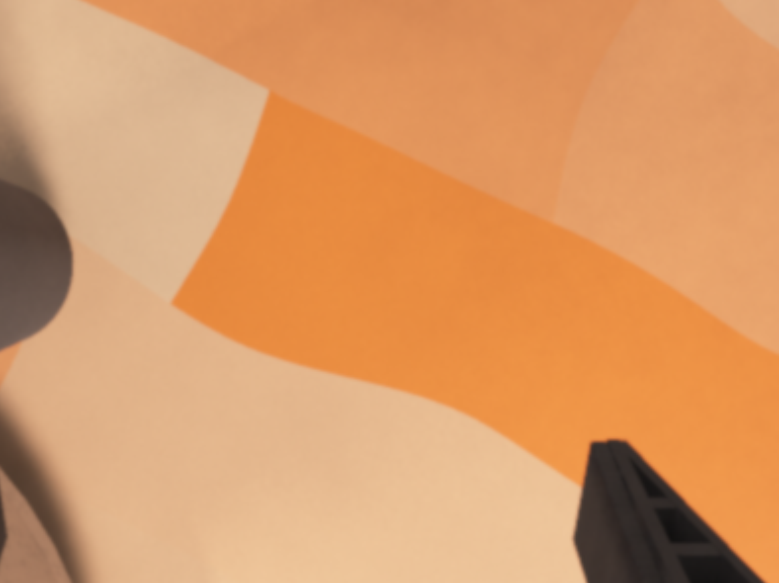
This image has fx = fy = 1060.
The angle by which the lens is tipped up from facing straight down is 7°.
